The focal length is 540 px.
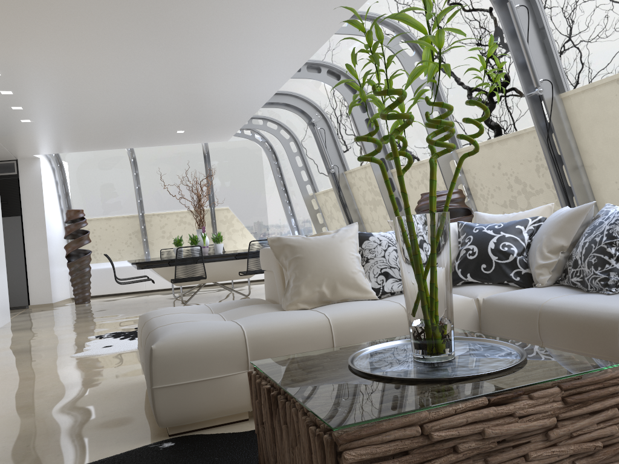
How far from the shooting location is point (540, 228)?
328 centimetres

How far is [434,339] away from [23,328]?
23.1 ft

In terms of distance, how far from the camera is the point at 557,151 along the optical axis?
4.71 meters

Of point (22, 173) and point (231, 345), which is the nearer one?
point (231, 345)

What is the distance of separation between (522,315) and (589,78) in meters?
2.60

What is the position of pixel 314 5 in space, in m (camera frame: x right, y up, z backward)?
(0.04, 1.98, -4.68)

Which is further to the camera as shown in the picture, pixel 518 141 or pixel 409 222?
pixel 518 141

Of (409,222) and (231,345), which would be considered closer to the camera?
(409,222)

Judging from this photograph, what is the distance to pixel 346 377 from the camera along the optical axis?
1.77m

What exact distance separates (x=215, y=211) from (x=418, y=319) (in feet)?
34.2

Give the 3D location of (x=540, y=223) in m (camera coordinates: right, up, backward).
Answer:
(1.50, 0.05, -3.47)

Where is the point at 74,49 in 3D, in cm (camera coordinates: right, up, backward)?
(-226, 176, -517)

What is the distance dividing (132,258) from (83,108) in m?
5.36

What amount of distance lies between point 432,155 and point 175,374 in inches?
61.1

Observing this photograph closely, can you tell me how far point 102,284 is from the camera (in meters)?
11.5

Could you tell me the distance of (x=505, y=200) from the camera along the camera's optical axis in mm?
5705

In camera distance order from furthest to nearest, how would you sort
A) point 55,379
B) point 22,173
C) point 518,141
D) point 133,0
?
point 22,173
point 518,141
point 133,0
point 55,379

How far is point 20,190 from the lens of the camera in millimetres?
10419

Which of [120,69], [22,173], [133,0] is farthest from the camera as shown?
[22,173]

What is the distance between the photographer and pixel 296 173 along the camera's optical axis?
10.4 metres

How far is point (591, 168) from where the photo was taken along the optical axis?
459 centimetres

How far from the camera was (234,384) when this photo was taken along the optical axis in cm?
261

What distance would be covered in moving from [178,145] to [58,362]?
7355 mm
